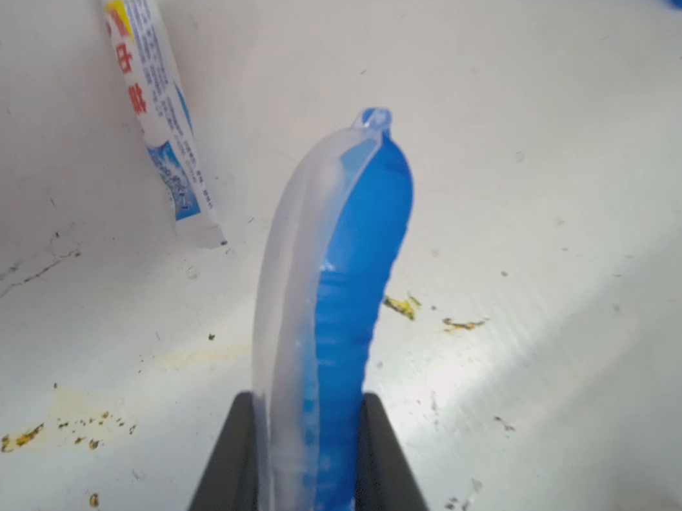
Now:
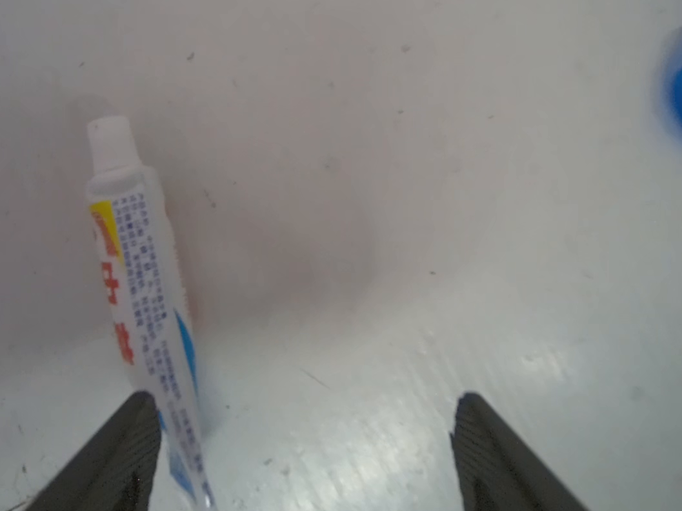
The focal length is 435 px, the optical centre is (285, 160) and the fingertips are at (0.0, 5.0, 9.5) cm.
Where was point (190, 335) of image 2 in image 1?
[185, 103]
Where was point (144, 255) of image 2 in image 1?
[149, 37]
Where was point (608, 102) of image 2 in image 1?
out of view
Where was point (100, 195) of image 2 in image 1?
out of view
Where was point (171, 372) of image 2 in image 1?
[175, 118]
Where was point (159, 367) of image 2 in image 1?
[165, 112]
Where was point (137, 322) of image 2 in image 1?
[147, 81]
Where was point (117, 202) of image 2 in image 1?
[127, 1]
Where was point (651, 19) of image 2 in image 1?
out of view
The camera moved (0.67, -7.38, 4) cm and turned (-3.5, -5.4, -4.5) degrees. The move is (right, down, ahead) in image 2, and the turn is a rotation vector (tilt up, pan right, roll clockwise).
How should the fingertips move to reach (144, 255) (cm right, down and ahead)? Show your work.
In image 1: (149, 37)
Lens distortion: small
With the camera's turn undone = (149, 37) rotated by (3.5, 5.4, 4.5) degrees = (202, 2)
Disparity in y = 2 - 255 = -253 px
Pixels from centre = 2 - 160 = -158 px
Depth = (focal length * move down - pixels from centre * move ahead) / disparity = (435 * (-7.38) - (-158) * 4) / (-253) = (-3210.3 - (-632)) / (-253) = -2578.3 / (-253) = 10.2 cm
Right of the camera = (x - centre x) * depth / focal length = (144 - 285) * 10.2 / 435 = -3.3 cm
Down from the camera = (y - centre y) * depth / focal length = (255 - 160) * 10.2 / 435 = 2.2 cm
From the fingertips = (right, down, depth) - fingertips = (-3.3, 2.2, 10.2) - (0.0, 5.0, 9.5) = (-3.3, -2.8, 0.7) cm
Between the fingers? no
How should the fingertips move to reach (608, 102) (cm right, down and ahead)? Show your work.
In image 1: out of view, so can't triangulate
Estimated depth ≈ 13.5 cm
Right of the camera = (x - centre x) * depth / focal length = (608 - 285) * 13.5 / 435 = 10.0 cm
Down from the camera = (y - centre y) * depth / focal length = (102 - 160) * 13.5 / 435 = -1.8 cm
From the fingertips = (right, down, depth) - fingertips = (10.0, -1.8, 13.5) - (0.0, 5.0, 9.5) = (10.0, -6.8, 4.0) cm
Between the fingers? no
